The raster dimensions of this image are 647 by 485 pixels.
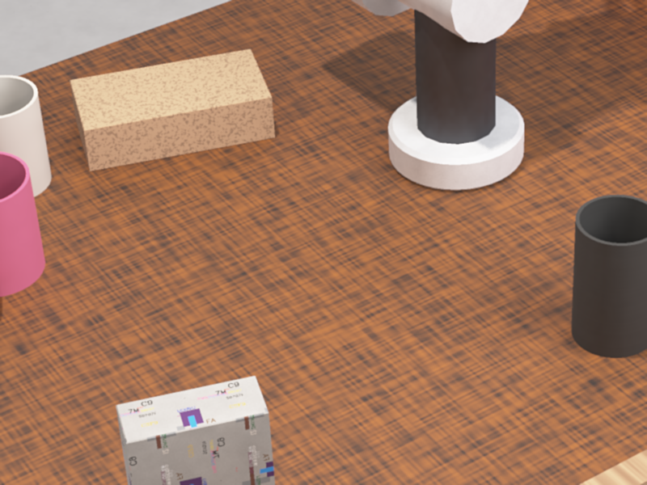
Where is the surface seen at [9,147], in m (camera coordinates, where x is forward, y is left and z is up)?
(1.671, 0.278, 0.084)

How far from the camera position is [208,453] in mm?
1225

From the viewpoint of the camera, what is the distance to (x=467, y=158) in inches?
65.59

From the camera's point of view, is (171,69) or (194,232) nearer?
(194,232)

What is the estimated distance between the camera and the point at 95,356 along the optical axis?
5.009ft

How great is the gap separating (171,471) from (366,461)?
0.752 ft

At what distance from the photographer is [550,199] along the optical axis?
1.669 m

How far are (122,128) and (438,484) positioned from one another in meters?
0.511

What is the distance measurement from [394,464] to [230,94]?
1.554ft

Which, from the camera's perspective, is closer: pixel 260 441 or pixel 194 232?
pixel 260 441

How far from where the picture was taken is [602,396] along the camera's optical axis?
4.785 feet

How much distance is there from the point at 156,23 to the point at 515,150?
5.588 feet

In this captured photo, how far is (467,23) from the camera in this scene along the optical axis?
5.193 ft

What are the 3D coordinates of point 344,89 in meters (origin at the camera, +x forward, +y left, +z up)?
(1.832, -0.020, 0.148)

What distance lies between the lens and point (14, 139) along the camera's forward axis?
1668 mm

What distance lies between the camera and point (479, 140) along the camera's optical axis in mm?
1687

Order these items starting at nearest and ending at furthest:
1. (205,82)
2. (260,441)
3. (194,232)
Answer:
1. (260,441)
2. (194,232)
3. (205,82)
